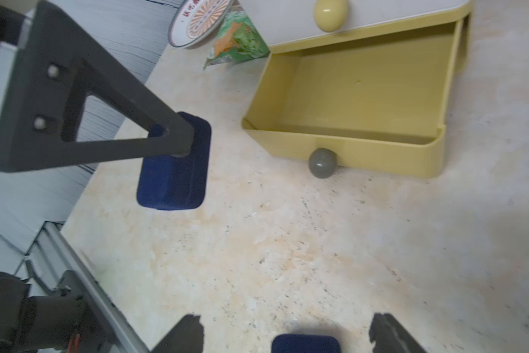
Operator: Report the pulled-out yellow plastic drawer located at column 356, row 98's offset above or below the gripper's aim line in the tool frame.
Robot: About 28 mm up.
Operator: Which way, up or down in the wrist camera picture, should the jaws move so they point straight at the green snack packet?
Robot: Move the hand up.
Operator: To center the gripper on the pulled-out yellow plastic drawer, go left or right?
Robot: Should be right.
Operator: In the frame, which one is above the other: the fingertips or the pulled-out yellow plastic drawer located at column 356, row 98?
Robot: In the frame, the pulled-out yellow plastic drawer located at column 356, row 98 is above the fingertips.
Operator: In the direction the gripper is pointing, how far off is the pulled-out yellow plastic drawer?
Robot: The pulled-out yellow plastic drawer is 237 mm ahead.
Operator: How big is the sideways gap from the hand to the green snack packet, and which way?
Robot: Should be 78 mm left.
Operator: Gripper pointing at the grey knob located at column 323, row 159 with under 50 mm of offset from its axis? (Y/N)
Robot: Y
